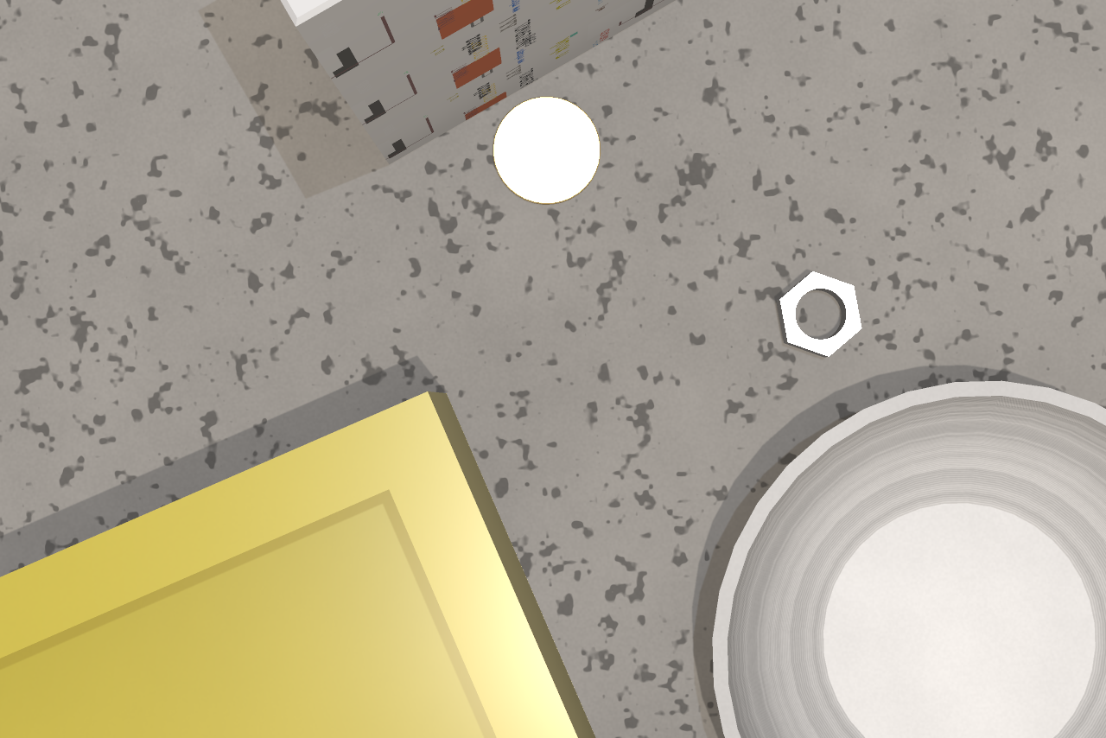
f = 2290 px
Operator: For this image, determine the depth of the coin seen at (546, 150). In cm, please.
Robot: approximately 49.4 cm
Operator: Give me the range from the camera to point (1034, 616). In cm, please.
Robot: approximately 49.1 cm
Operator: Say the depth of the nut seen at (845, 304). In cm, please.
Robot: approximately 48.7 cm
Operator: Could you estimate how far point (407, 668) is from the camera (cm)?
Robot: approximately 49.2 cm
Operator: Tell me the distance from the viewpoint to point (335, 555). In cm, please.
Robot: approximately 49.2 cm
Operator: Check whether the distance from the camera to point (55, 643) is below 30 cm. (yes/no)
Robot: no
